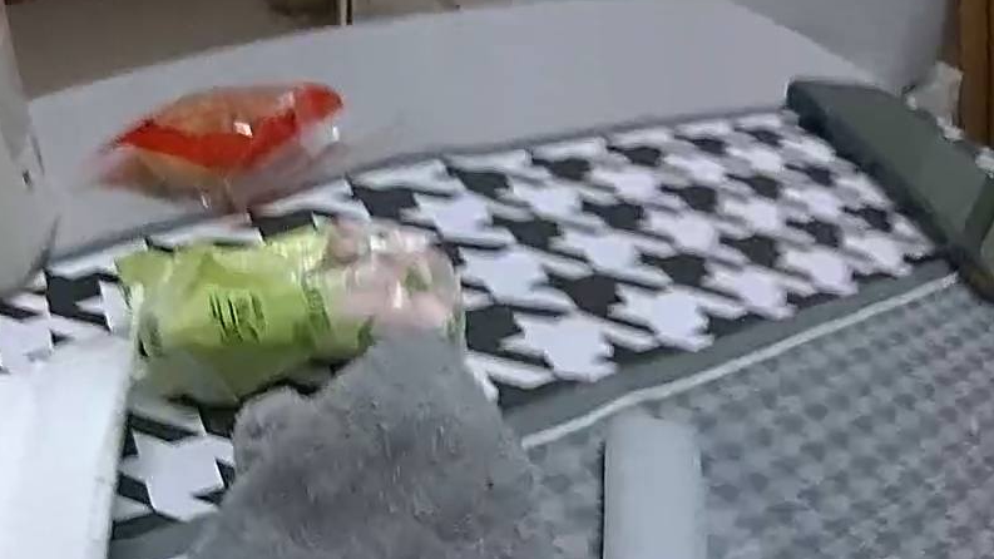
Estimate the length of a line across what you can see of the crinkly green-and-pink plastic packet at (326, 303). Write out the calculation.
Physical size ≈ 8.1 cm
Opposite edges: (133, 336), (456, 281)
Apparent size = sqrt((456 - 133)^2 + (336 - 281)^2) = 328 px
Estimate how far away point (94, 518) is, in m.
0.15
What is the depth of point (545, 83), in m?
0.33
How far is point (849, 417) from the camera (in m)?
0.19
